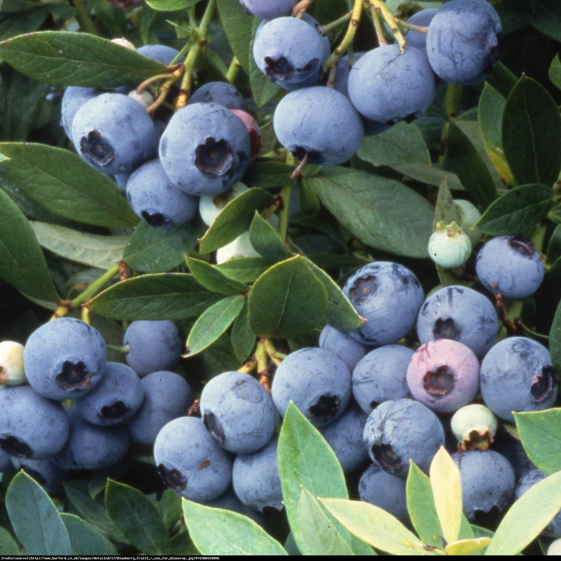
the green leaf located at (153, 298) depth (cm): 21
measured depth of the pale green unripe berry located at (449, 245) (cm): 20
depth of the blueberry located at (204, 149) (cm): 20
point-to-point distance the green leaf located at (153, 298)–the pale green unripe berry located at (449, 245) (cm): 6
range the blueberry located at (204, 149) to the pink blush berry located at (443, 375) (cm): 6
